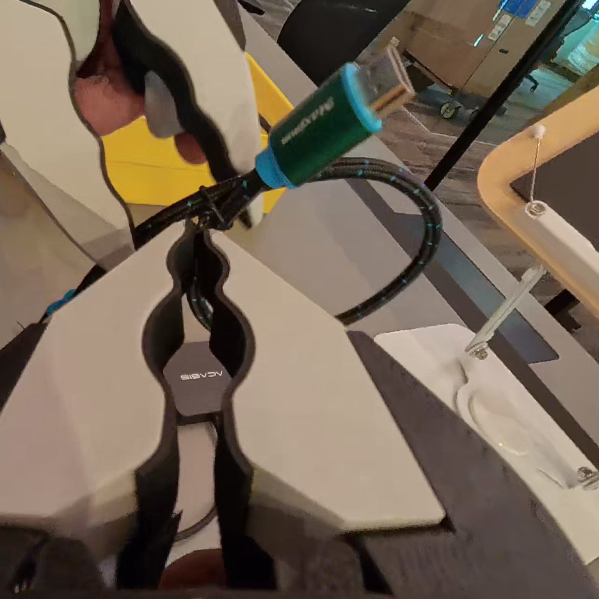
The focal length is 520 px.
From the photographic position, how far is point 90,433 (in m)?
0.070

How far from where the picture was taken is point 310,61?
1.342m

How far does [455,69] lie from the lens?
3842mm

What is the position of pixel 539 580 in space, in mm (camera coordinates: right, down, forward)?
(26, 31, 66)

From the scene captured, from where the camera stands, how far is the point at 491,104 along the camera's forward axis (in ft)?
6.342

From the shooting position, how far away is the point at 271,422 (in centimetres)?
7.8

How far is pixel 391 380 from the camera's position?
0.089 m

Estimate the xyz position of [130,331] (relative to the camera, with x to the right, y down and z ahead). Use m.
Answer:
(-0.031, 0.006, 0.090)

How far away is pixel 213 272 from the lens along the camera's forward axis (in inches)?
4.65

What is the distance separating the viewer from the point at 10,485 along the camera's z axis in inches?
2.43

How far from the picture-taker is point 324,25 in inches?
53.98
